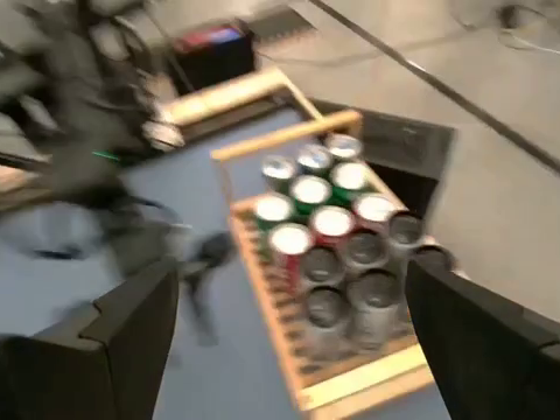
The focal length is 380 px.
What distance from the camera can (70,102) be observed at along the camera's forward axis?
0.423 metres

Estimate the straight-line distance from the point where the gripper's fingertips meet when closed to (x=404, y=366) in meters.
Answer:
0.331

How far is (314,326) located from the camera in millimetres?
455

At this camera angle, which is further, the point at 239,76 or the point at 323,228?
the point at 239,76

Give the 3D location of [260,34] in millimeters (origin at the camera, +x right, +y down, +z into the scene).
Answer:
(-144, -1286, 2771)

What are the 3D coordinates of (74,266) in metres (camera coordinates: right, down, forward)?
(-0.385, 0.106, 0.685)

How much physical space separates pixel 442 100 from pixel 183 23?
79.37 inches

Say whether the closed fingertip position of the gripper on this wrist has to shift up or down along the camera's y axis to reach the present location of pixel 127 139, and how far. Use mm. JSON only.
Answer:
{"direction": "up", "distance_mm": 103}

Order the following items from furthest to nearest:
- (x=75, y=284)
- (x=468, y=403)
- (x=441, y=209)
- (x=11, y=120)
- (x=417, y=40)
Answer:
(x=417, y=40) > (x=441, y=209) > (x=11, y=120) > (x=75, y=284) > (x=468, y=403)

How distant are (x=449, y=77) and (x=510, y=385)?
246.6cm

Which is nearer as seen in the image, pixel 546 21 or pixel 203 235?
pixel 203 235

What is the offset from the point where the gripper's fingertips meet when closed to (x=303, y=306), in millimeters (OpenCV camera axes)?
(24, 100, 359)

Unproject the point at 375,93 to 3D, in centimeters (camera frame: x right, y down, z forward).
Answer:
(53.4, -65.5, 216.5)

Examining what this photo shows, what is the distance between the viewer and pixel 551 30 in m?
2.304

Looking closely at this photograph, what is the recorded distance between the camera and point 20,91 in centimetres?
108.5

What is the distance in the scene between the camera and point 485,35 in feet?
8.022

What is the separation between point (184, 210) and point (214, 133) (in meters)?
0.223

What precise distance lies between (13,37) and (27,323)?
32.21 inches

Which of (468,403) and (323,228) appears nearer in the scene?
(468,403)

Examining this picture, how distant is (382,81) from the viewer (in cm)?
224.1

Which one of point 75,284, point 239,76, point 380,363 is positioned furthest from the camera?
point 239,76

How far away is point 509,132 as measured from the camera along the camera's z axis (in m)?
1.840

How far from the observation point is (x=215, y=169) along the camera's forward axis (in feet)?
2.679

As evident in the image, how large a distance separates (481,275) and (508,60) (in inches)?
58.02

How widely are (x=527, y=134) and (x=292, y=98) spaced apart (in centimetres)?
143.9

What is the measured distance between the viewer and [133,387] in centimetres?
7.3

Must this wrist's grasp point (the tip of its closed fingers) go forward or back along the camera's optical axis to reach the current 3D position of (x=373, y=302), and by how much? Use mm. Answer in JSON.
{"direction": "forward", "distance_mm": 341}
